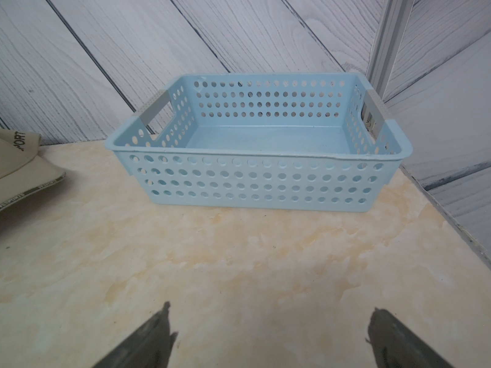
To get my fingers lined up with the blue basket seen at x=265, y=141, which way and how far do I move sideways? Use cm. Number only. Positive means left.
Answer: 1.4
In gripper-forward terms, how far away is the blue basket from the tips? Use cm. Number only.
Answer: 27.1
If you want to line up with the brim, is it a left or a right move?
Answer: left
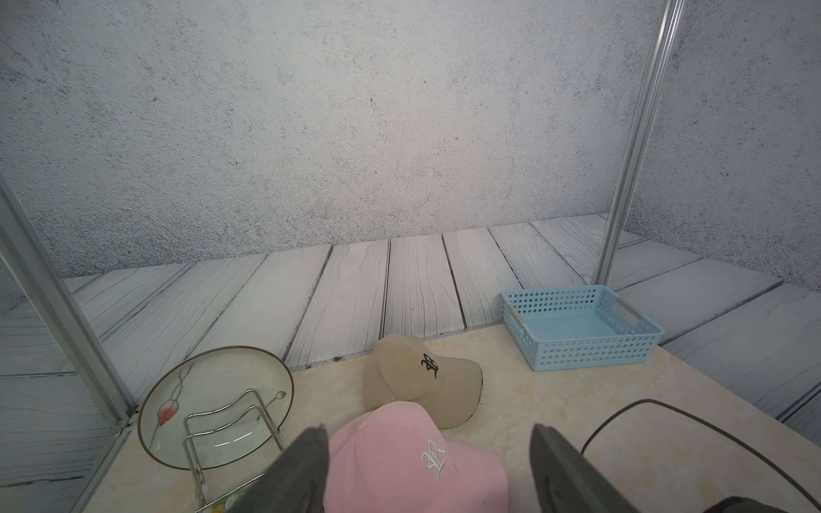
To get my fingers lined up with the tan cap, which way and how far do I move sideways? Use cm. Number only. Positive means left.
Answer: 2.4
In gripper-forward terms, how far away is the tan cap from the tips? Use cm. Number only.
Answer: 31.3
